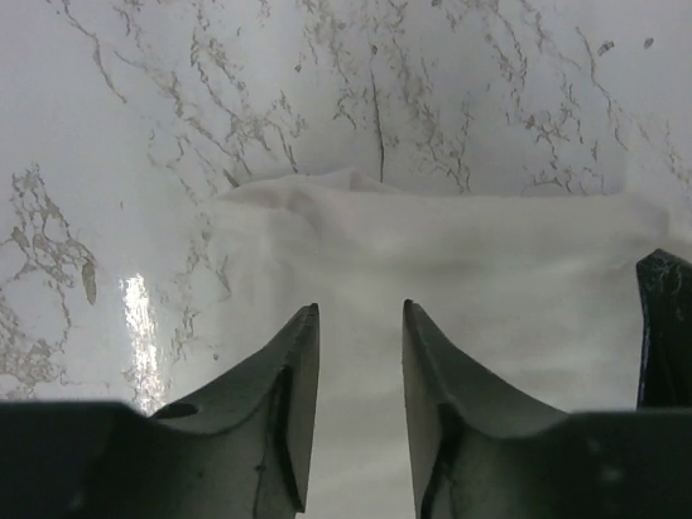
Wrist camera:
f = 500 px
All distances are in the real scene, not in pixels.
**The spot at pixel (578,250) to the spot at pixel (195,400), how far? A rough figure will do.**
It's about 23 centimeters.

**Report the depth value at the spot at pixel (149,235). A rough figure will do.**
Maybe 22 centimeters.

**How far from the camera would you say the spot at pixel (578,250) is? A rough figure will do.**
About 25 centimeters.

**At what distance from the camera does the spot at pixel (20,72) appear? A rough figure will do.**
I'd say 21 centimeters.

